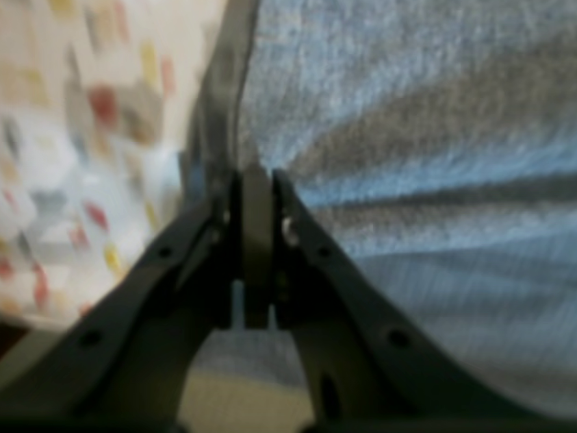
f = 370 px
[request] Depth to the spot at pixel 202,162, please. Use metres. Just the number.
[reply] 0.166
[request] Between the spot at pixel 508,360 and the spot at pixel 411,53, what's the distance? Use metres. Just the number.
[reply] 0.160
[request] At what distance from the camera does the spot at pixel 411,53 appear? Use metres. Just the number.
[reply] 0.151
